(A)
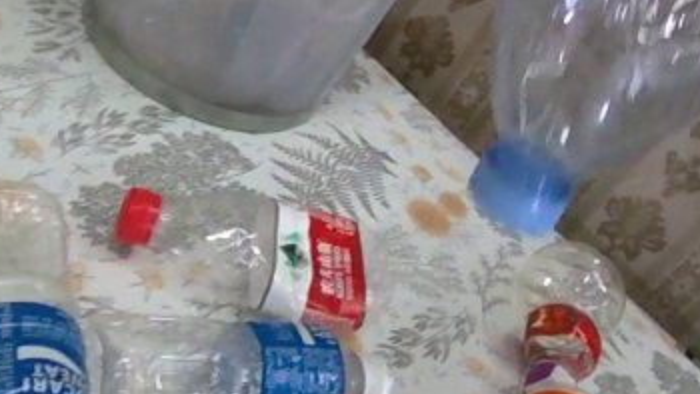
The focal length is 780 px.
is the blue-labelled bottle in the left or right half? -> Left
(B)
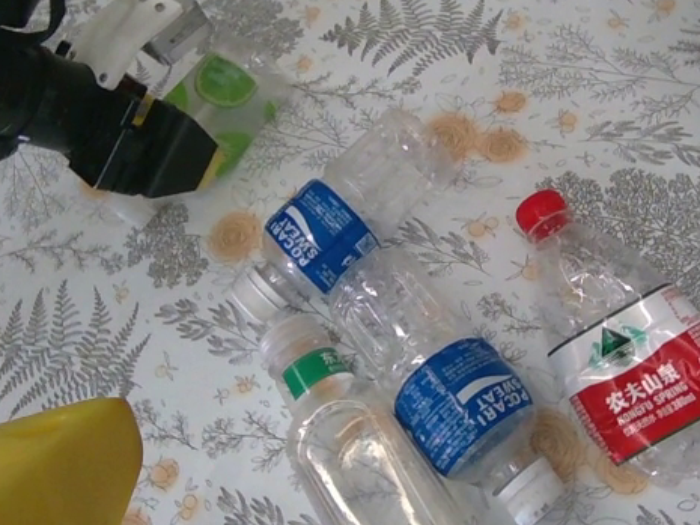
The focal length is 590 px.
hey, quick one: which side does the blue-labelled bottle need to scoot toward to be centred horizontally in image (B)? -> Left
